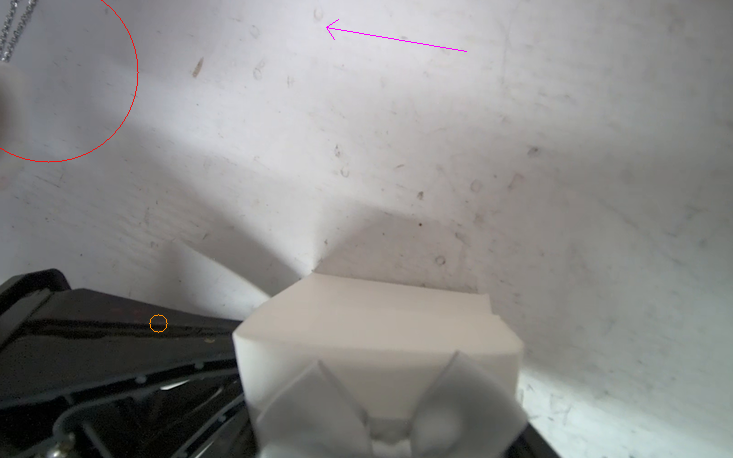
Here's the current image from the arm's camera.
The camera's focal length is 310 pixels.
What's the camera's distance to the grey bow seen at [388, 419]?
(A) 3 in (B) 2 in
(A)
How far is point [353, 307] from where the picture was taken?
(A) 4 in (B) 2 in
(A)
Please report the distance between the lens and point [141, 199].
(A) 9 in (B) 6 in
(B)
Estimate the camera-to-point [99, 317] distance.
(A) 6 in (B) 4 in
(B)
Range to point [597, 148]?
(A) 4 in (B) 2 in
(A)
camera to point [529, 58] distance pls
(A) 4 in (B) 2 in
(A)
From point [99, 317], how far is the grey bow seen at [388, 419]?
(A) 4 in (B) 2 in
(A)
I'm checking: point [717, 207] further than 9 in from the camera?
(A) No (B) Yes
(A)
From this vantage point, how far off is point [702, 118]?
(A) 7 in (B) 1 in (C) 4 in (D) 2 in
(C)
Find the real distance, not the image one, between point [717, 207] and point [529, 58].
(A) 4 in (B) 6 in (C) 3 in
(C)
